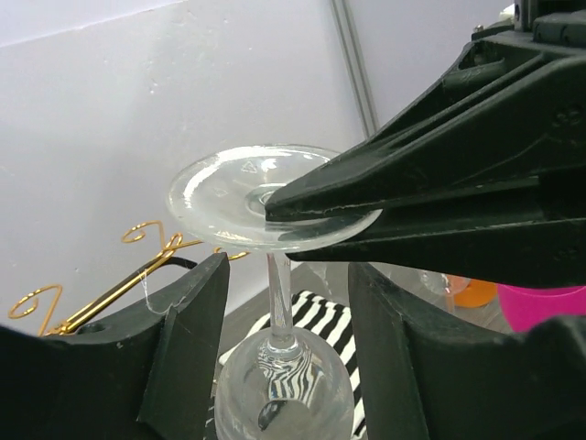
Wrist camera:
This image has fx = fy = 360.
Depth of pixel (384, 387) from the viewer? In mm, please. Format: JSON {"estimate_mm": 91}
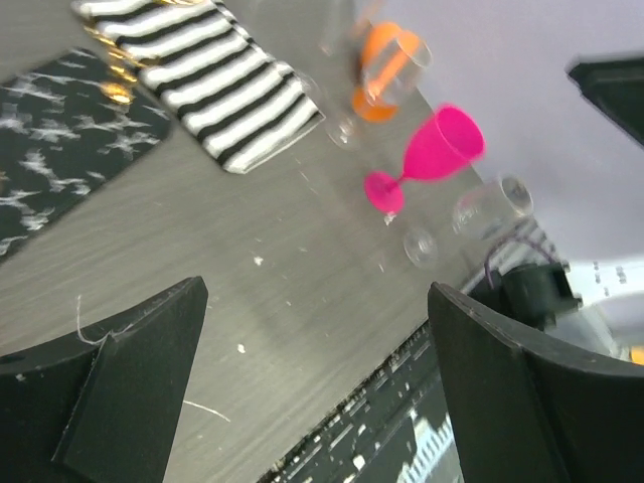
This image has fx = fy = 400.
Depth of pixel (105, 262) from the viewer? In mm, please. Format: JSON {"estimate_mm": 395}
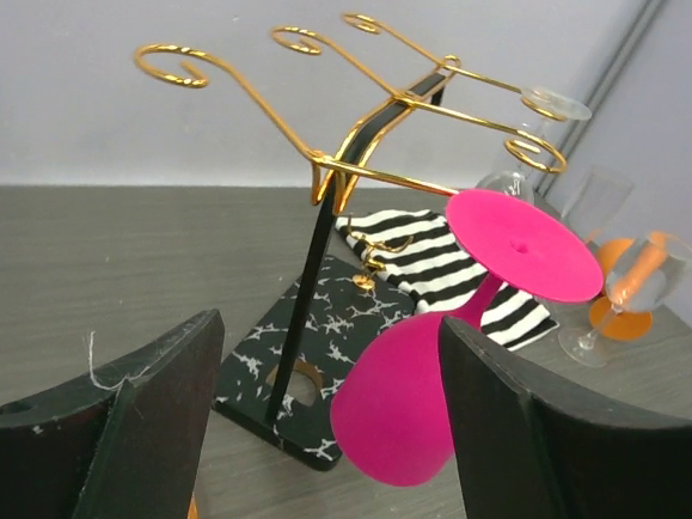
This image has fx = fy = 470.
Depth of pixel (487, 105) from the viewer? In mm, please. Format: JSON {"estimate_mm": 849}
